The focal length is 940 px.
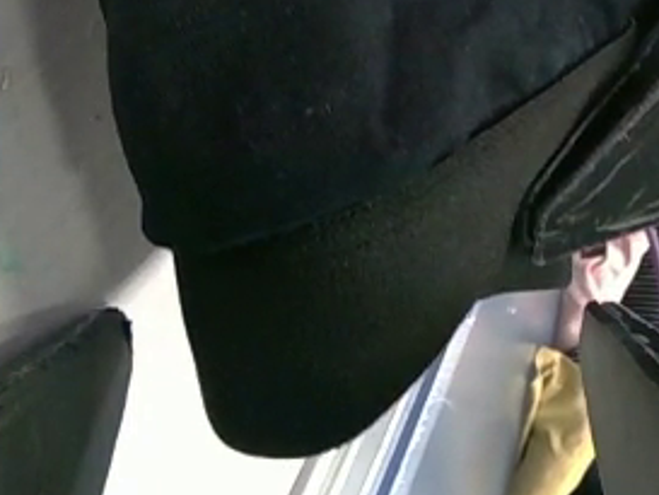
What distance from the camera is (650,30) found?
14.7 cm

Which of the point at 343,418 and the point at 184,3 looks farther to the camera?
the point at 343,418

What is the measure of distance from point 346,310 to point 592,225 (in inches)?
1.96

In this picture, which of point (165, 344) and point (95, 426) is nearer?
point (95, 426)

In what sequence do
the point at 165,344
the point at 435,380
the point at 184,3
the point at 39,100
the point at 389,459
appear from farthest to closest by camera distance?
the point at 435,380, the point at 389,459, the point at 165,344, the point at 39,100, the point at 184,3

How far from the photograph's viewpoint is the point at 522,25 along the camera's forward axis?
0.131m

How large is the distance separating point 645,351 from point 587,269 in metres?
0.611

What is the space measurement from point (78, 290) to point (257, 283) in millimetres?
36

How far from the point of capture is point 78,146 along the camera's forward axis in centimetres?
13.8

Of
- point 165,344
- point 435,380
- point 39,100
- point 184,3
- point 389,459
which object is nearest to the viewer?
point 184,3

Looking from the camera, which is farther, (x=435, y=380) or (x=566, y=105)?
(x=435, y=380)

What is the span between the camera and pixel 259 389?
0.133m

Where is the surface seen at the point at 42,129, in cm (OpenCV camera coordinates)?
(-3.9, -1.6, 12.9)

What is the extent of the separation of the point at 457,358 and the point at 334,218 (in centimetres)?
29.1

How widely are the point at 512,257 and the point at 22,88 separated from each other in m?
0.081

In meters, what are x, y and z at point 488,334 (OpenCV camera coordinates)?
(0.079, 0.042, 0.464)

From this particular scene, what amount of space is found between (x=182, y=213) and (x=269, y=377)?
2.9 cm

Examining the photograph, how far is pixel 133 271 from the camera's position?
160 millimetres

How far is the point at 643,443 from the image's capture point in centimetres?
11.2

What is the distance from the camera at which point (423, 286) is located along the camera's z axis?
13.6 centimetres

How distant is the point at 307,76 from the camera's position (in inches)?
4.47

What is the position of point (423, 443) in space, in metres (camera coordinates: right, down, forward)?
(0.037, 0.075, 0.373)

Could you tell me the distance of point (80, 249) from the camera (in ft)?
0.475
